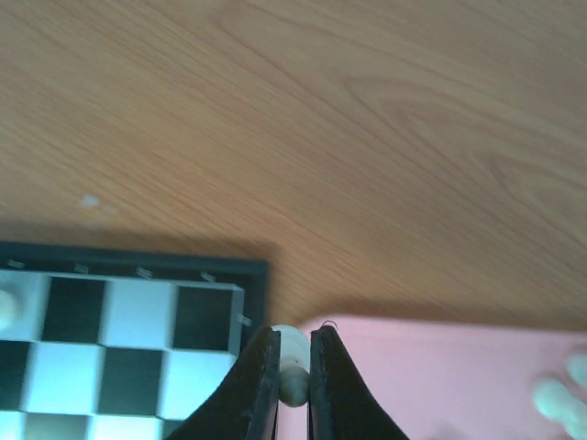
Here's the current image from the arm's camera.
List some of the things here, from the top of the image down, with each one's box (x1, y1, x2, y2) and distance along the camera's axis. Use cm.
black and white chessboard: [0, 258, 261, 440]; 17.1 cm
pink tray: [278, 316, 587, 440]; 19.1 cm

